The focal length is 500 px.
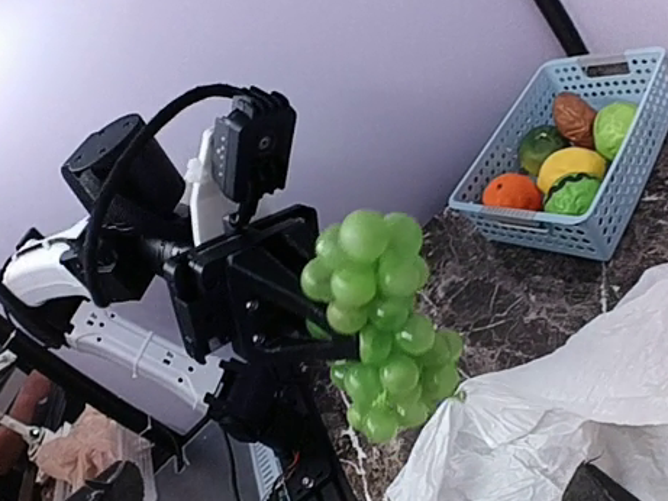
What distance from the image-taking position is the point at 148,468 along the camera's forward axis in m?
0.817

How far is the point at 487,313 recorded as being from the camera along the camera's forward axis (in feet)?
1.822

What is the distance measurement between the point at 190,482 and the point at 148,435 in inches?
4.71

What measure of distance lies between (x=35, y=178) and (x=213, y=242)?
20.15 inches

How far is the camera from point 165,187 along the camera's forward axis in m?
0.300

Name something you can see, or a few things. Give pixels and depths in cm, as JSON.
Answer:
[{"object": "small blue lattice plastic basket", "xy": [615, 210], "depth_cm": 45.7}]

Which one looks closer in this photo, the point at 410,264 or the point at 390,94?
the point at 410,264

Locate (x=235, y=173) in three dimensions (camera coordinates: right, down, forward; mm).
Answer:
(-48, -38, 239)

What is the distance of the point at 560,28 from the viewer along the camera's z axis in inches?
29.43

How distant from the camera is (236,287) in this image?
0.836 feet

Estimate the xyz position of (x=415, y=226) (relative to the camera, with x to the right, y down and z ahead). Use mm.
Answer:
(35, -10, 212)

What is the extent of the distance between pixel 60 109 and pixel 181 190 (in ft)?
1.397

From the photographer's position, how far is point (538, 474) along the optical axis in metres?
0.276

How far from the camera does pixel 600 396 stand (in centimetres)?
25.5

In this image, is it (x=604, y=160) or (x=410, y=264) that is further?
(x=604, y=160)

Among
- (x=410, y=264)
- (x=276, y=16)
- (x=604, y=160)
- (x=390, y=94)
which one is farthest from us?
(x=390, y=94)

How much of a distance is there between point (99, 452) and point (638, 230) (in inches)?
37.52

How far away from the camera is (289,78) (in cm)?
67.3
